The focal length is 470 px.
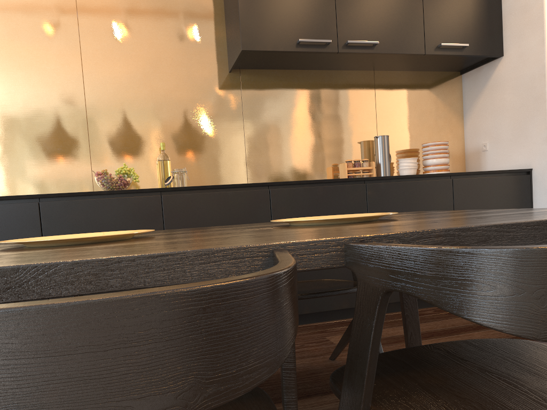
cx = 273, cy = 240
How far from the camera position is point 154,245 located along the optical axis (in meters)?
0.83

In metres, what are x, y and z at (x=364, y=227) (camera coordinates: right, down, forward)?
(0.18, -0.03, 0.95)

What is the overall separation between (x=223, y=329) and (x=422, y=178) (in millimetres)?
2918

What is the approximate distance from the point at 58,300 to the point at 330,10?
3.19 m

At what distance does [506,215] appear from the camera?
1.04 m

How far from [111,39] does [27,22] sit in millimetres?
517

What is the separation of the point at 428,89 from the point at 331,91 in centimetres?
84

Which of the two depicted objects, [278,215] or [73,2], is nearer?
[278,215]

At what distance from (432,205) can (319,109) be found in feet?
3.78

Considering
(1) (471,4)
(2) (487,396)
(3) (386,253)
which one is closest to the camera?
(3) (386,253)

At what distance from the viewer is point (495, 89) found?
3.56 meters

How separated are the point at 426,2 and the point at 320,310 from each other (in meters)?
2.25

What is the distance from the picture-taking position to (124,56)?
322 centimetres

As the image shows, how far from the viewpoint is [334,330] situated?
2.76 metres

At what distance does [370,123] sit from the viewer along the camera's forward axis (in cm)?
372

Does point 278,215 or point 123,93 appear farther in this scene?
point 123,93

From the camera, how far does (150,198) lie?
2632mm

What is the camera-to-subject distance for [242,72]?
3.44m

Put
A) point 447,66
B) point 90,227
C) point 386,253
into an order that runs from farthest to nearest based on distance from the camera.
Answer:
point 447,66 > point 90,227 > point 386,253

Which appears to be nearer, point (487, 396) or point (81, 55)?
point (487, 396)

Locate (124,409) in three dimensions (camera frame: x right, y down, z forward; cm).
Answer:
(-12, 14, 38)

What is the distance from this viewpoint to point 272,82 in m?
3.50

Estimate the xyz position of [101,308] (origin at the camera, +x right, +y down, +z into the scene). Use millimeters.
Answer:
(-130, 51, 358)
